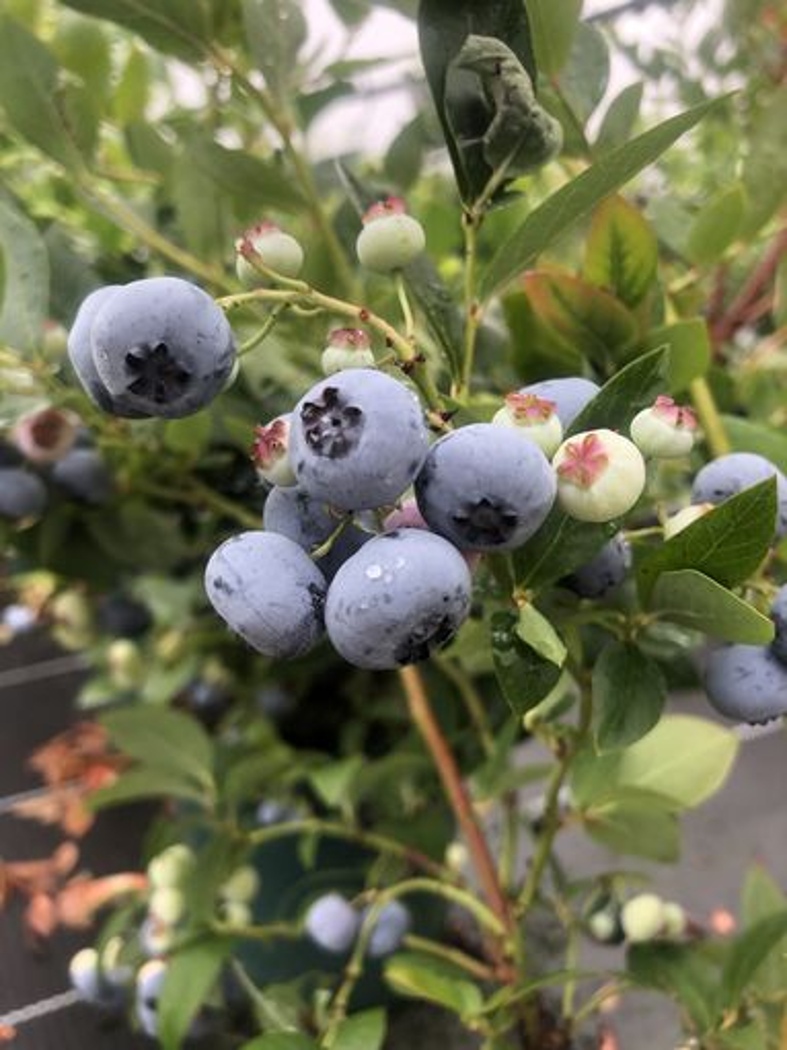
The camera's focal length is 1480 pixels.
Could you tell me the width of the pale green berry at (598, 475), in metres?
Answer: Around 0.011 metres.
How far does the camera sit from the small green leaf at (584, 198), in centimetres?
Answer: Around 18.6 centimetres.
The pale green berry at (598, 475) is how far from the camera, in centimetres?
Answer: Around 17.2 centimetres.
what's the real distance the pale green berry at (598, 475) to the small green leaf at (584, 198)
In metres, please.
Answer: Around 0.038 metres.
